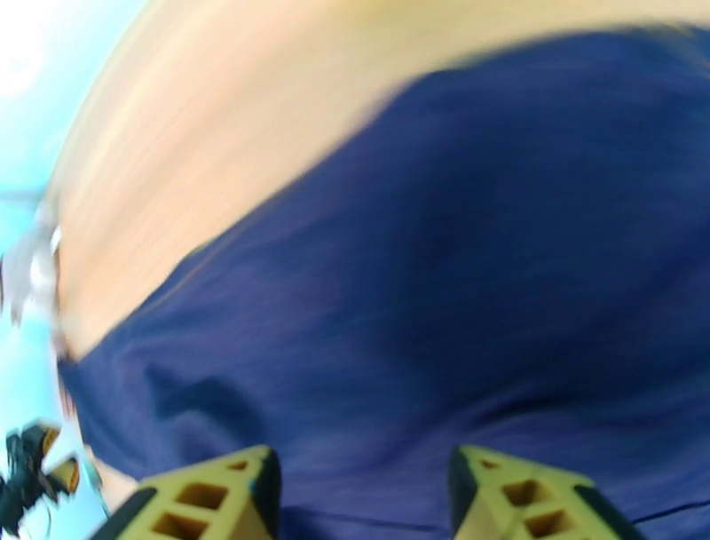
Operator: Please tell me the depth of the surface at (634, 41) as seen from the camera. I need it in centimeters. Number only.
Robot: 9
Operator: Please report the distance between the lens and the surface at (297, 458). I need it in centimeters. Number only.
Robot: 17
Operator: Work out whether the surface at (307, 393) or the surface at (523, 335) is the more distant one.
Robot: surface at (307, 393)
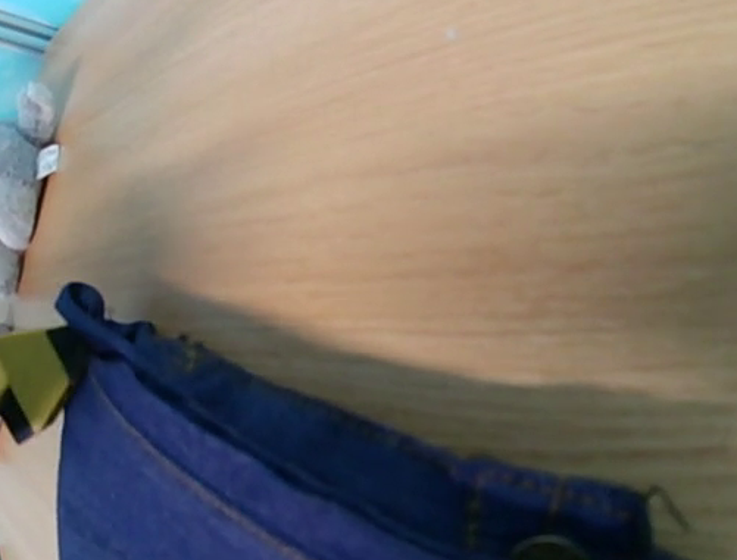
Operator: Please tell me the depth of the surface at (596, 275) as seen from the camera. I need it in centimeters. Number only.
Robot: 14
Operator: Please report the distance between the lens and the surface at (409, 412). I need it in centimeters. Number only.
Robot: 17
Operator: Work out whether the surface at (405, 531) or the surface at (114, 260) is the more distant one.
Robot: surface at (114, 260)
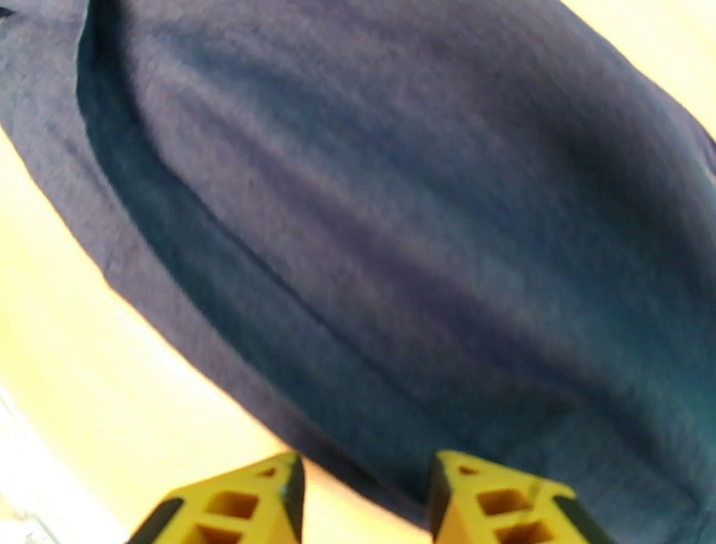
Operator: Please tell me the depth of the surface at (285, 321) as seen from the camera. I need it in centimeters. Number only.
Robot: 11
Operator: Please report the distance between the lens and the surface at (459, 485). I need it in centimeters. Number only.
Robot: 7
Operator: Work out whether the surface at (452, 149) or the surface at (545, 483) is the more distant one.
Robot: surface at (452, 149)
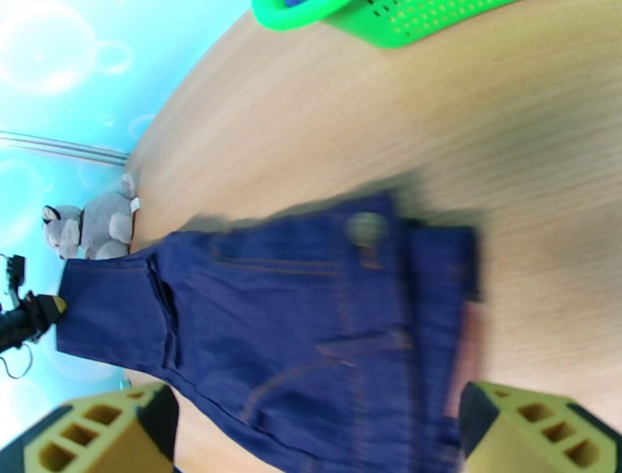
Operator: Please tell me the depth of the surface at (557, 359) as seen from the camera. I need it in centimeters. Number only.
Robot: 13
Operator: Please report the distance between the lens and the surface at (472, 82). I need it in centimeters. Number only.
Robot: 17
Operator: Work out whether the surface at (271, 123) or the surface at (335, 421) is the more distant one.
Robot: surface at (271, 123)
